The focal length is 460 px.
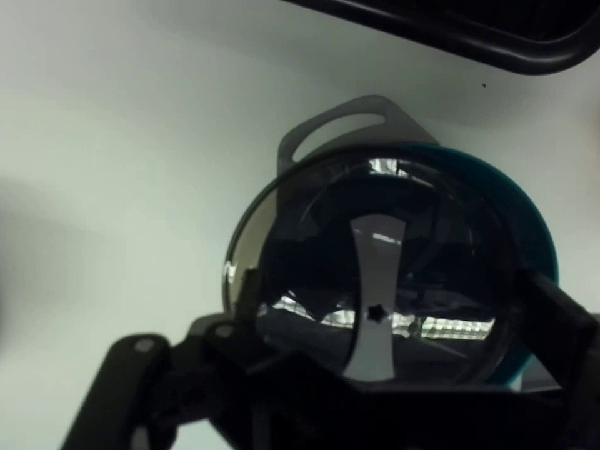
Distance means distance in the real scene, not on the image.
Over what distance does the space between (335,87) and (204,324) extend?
160mm

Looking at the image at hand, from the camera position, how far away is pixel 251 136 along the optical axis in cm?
24.8

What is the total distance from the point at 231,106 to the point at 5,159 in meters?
0.14

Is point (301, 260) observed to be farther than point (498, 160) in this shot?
No

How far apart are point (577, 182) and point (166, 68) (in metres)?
0.22

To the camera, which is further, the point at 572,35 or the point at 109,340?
the point at 109,340

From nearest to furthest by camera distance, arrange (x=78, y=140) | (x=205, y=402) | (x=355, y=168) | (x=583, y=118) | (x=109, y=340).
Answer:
1. (x=205, y=402)
2. (x=355, y=168)
3. (x=583, y=118)
4. (x=78, y=140)
5. (x=109, y=340)

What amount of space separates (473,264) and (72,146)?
219mm

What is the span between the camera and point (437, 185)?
169mm

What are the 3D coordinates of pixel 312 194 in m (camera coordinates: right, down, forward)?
(0.005, -0.011, 0.170)

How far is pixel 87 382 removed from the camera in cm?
29.1

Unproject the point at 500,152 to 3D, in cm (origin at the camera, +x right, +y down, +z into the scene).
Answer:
(10.4, -3.8, 23.8)

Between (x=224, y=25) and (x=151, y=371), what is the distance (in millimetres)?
193

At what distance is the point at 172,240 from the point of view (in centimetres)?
26.5

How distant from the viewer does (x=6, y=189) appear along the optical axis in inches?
10.50

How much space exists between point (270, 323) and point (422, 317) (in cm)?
5.9

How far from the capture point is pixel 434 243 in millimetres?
174

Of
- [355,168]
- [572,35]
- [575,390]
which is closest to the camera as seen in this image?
[575,390]

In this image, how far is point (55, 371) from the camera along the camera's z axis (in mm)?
291

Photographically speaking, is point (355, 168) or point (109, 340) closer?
point (355, 168)

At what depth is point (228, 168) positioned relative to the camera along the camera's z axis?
0.25 meters

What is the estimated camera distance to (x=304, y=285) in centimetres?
17.5

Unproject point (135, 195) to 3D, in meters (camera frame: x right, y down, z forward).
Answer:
(-0.094, -0.017, 0.261)
